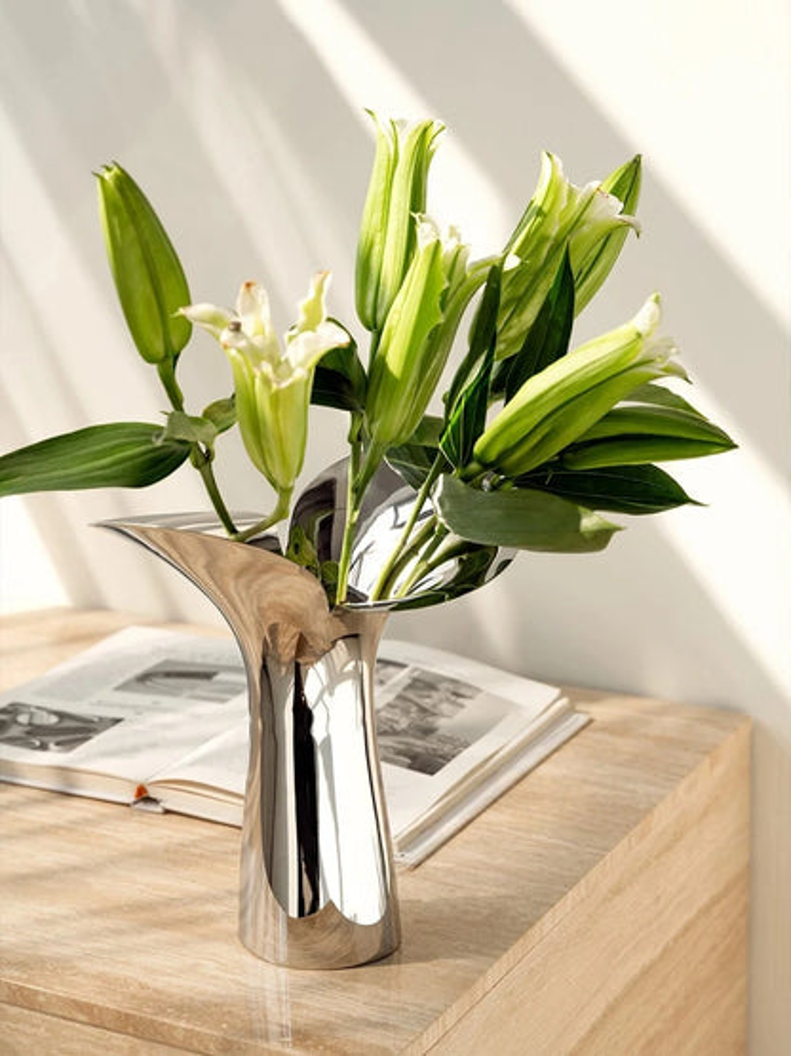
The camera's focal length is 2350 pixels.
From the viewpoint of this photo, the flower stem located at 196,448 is 1.2 m away.
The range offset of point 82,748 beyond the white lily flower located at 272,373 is 0.5 m.
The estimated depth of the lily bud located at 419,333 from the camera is 1.2 m.
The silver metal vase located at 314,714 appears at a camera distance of 1.3 m.
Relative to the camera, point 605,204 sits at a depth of 1.2 m.
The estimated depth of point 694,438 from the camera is 1.2 m.
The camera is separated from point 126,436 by 1.2 m.
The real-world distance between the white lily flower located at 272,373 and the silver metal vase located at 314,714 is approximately 0.2 m.
